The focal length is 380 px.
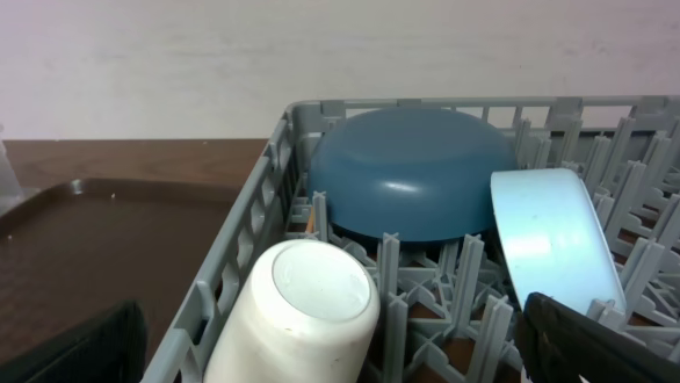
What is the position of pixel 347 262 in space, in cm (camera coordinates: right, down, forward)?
(0.3, 3.2, 16.9)

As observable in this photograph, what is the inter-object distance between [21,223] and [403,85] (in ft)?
1.729

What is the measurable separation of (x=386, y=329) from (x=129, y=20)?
0.575 metres

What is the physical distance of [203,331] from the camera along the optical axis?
0.201 meters

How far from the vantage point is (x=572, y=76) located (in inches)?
21.82

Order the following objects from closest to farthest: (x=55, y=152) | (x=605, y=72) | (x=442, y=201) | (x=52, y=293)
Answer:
(x=442, y=201)
(x=52, y=293)
(x=605, y=72)
(x=55, y=152)

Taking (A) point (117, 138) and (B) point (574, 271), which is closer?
(B) point (574, 271)

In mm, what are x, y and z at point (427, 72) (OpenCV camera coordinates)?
(129, -175, 559)

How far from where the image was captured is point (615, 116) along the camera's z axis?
48.6 cm

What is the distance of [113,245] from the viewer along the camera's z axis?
38.4 cm

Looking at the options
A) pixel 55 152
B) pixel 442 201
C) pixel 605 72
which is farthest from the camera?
pixel 55 152

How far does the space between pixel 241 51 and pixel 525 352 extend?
558mm

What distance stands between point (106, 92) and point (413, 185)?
564 mm

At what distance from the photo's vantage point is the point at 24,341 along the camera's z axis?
11.13 inches

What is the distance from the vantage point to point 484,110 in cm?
46.9

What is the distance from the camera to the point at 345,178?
302 mm

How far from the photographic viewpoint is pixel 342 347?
0.462 ft

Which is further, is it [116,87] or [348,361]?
[116,87]

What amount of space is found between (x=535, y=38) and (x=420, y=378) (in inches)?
19.31

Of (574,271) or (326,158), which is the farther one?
(326,158)

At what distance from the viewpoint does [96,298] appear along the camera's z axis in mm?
321

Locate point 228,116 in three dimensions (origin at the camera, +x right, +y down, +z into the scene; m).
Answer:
(-0.183, -0.122, 0.609)

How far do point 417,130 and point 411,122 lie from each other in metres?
0.021
